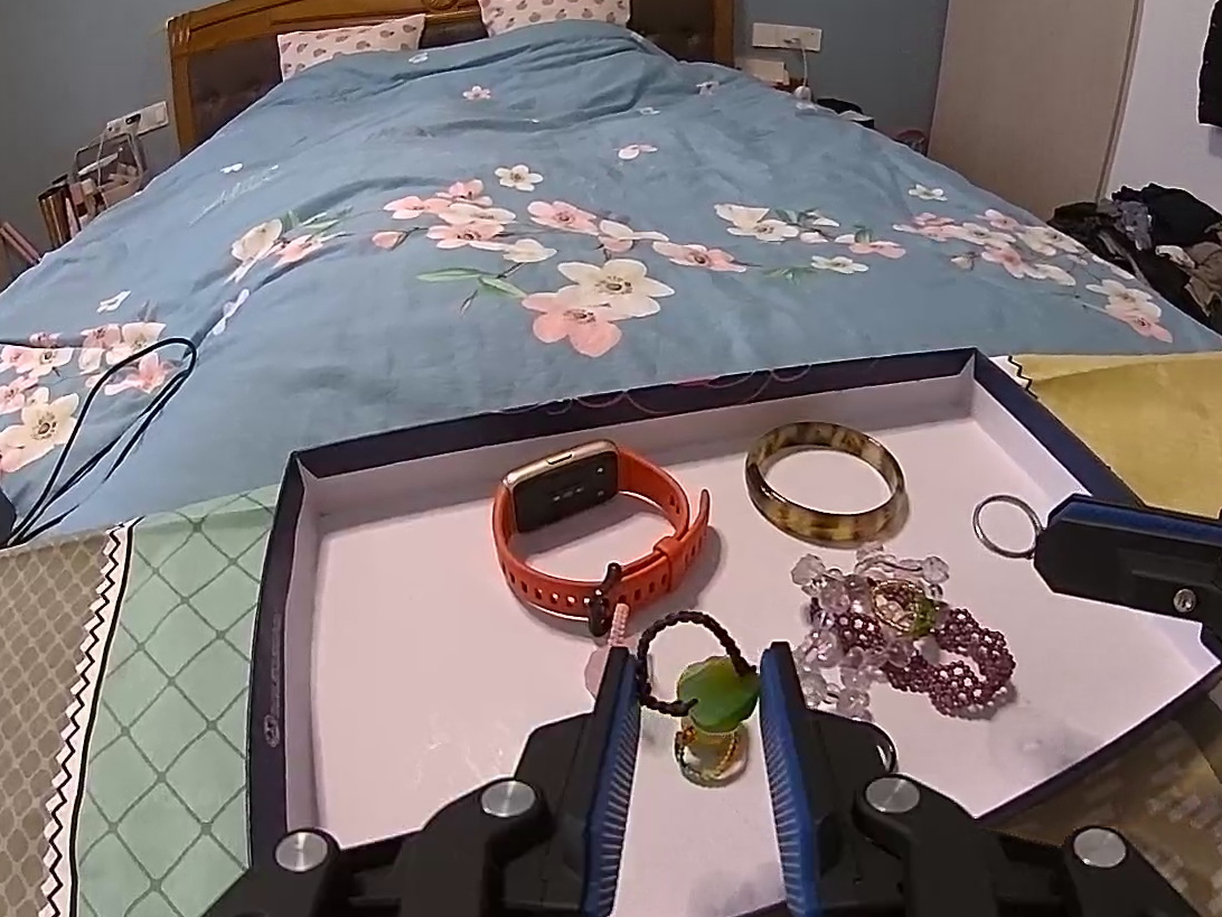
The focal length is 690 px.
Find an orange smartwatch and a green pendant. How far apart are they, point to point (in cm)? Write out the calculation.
Orange smartwatch: pixel (566, 484), depth ≈ 23.6 cm
Green pendant: pixel (722, 696), depth ≈ 12.5 cm
Difference across the image ≈ 6.4 cm
Depth difference = 23.6 - 12.5 = 11.1 cm
Distance = √(difference across the image² + depth difference²) = √(6.4² + 11.1²) = 12.8 cm
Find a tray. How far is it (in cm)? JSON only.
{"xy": [405, 681], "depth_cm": 19.0}
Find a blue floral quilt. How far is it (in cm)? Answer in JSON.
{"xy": [554, 211], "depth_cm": 71.2}
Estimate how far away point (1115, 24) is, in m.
1.364
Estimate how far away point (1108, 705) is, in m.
0.192
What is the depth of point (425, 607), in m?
0.212
